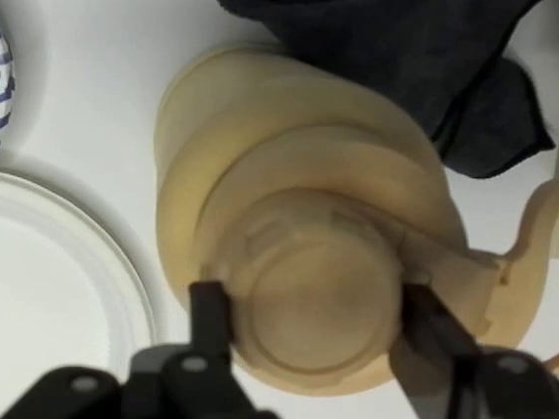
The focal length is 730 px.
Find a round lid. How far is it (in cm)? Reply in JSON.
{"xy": [307, 266], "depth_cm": 15.3}
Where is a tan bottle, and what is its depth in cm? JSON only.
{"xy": [307, 214], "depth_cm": 15.7}
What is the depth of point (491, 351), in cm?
13.1
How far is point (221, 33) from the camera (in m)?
0.385
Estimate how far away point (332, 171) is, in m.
0.172
